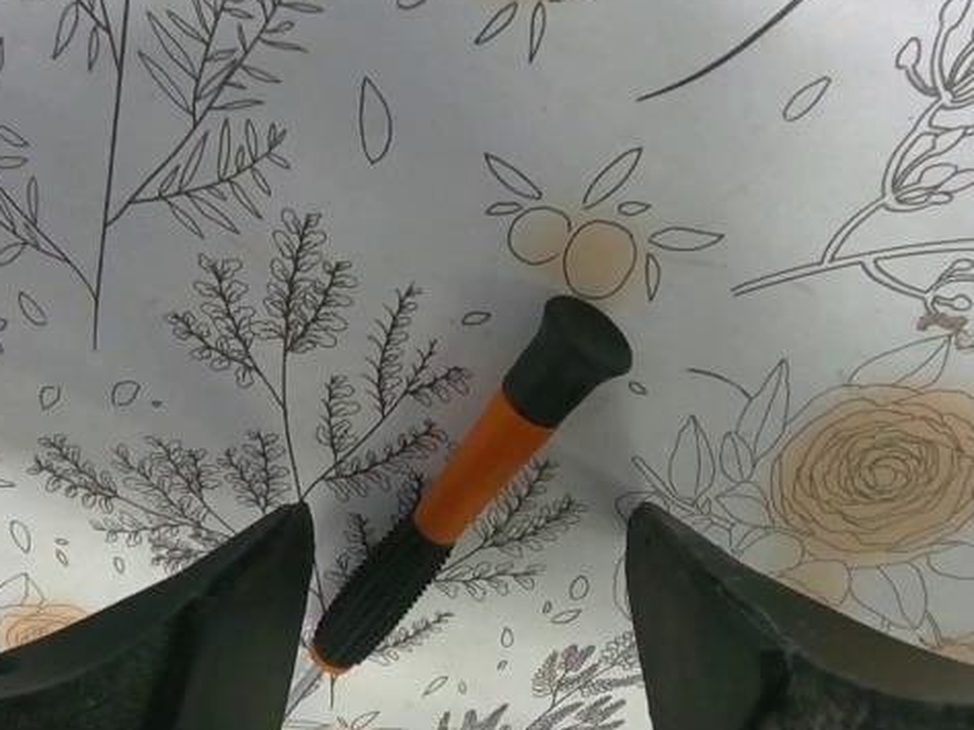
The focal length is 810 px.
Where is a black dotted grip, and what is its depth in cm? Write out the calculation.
Pixel: (403, 564)
Opposite edges: (351, 576), (403, 616)
Span in the image = √((403 − 351)² + (616 − 576)²) = 66 px
Actual span ≈ 1.3 cm
Distance from the camera = focal length × actual span ÷ span in the image = 810 × 1.3 ÷ 66 = 16.0 cm
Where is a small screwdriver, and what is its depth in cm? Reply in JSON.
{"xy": [576, 352], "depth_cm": 11.6}
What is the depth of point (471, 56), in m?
0.109
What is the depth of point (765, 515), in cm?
14.7
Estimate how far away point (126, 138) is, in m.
0.120
